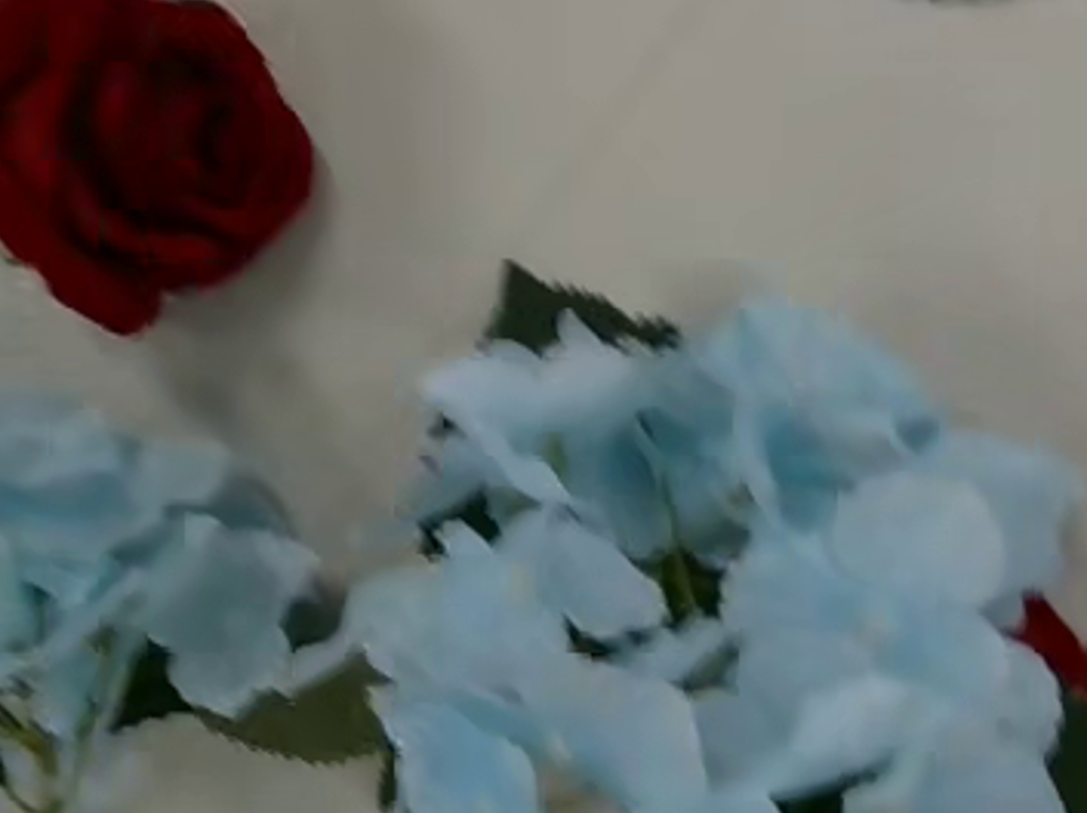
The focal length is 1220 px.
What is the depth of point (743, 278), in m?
0.290
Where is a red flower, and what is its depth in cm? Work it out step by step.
Position in the image: (106, 140)
Edge pixels: (5, 245), (225, 12)
Span in the image = sqrt((225 - 5)^2 + (245 - 12)^2) = 320 px
Real span: about 7.8 cm
Depth = focal length * real span / span in the image = 1220 * 7.8 / 320 = 29.7 cm
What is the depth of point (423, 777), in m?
0.229
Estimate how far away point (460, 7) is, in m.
0.304
